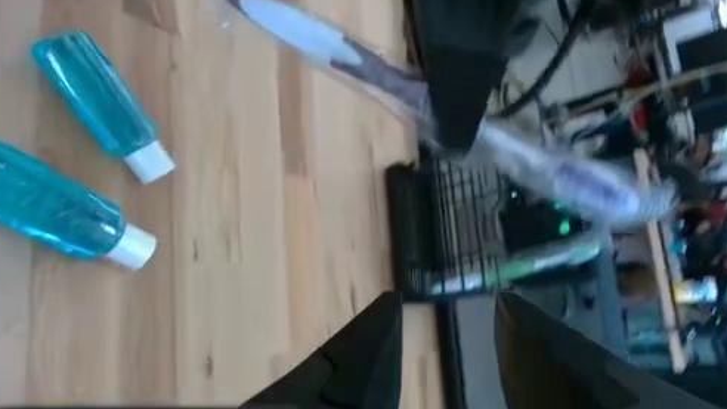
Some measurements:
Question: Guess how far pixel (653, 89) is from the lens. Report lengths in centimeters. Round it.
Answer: 321 cm

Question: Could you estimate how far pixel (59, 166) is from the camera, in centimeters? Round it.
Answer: 28 cm

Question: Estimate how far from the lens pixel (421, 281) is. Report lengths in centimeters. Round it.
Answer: 51 cm

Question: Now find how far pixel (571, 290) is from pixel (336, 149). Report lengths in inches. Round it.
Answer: 126 in

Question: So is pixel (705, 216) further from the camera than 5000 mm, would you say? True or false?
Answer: false

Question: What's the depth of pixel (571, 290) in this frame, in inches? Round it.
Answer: 127 in

